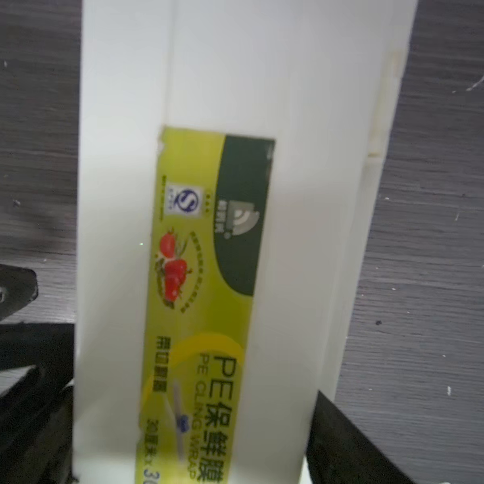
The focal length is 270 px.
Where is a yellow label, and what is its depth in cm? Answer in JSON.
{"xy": [214, 167], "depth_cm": 6.5}
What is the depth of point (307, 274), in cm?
7.1
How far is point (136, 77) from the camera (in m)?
0.06
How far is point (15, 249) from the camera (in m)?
0.17
